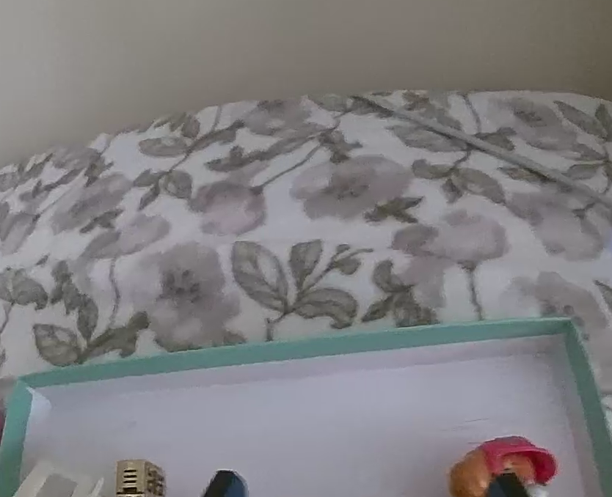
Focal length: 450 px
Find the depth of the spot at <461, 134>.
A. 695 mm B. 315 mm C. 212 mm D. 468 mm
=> B.
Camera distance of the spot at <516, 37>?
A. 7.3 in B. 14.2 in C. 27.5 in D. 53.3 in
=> B.
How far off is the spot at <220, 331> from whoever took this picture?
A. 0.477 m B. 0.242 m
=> B.
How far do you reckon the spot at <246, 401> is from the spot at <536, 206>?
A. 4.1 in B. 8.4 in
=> B.
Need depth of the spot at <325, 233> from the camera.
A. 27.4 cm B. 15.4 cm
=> A.
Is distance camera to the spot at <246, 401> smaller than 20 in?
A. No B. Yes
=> B.
